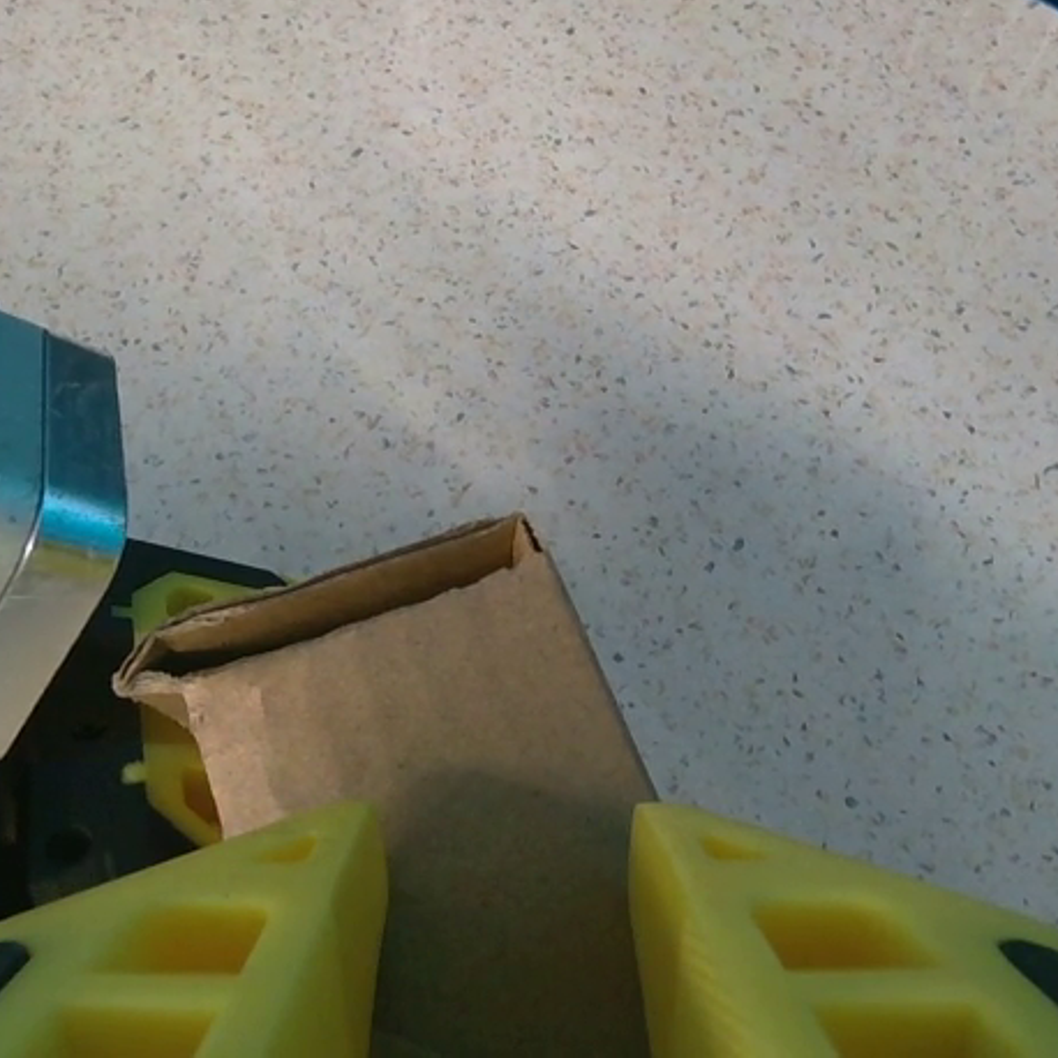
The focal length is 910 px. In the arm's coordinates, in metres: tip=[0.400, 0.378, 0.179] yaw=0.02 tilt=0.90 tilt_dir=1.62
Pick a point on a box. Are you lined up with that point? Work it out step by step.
Box: pixel (423, 682)
Where the gripper would land, going straight down: (506, 854)
Gap right in the picture ≈ -0.010 m
Gap up in the picture ≈ 0.020 m
Picture right, in the arm's axes = (cos(yaw), sin(yaw)) = (cos(0.02), sin(0.02)) = (1.000, 0.020)
Picture up, in the arm's axes = (-sin(yaw), cos(yaw)) = (-0.020, 1.000)
Move = gap right * picture right + gap up * picture up = -0.010 * (1.000, 0.020) + 0.020 * (-0.020, 1.000) = (-0.010, 0.020) m
Goal = tip + move = (0.400, 0.378) + (-0.010, 0.020) = (0.390, 0.398) m
Distance to move = sqrt((-0.010)^2 + 0.020^2) = 0.022 m
Lined up (within 0.02 m)? 0.022 >= 0.02, so no
